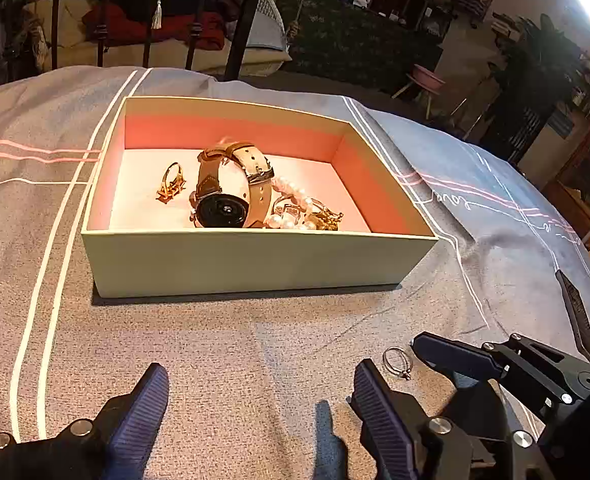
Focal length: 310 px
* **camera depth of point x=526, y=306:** 25.4 cm
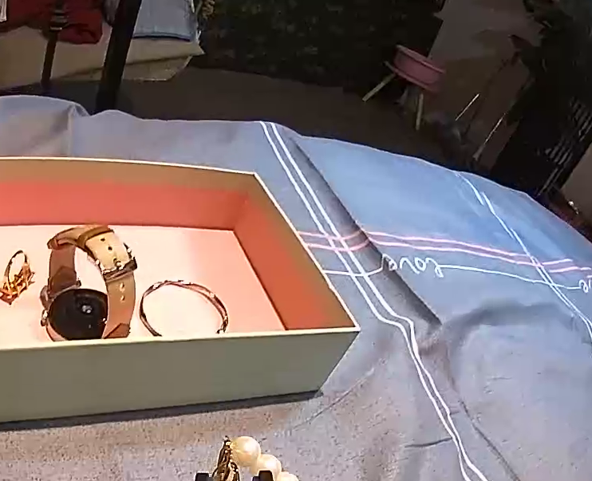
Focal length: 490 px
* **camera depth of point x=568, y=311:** 47.0 cm
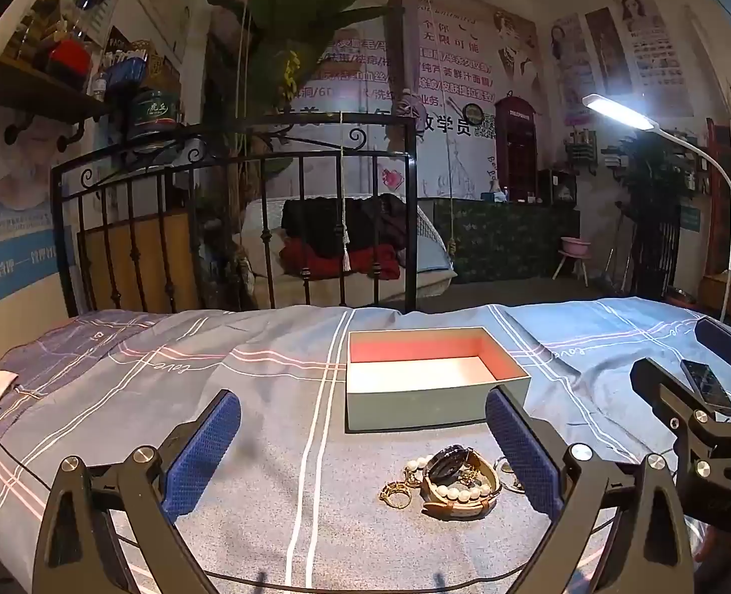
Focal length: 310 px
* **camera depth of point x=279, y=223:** 172.1 cm
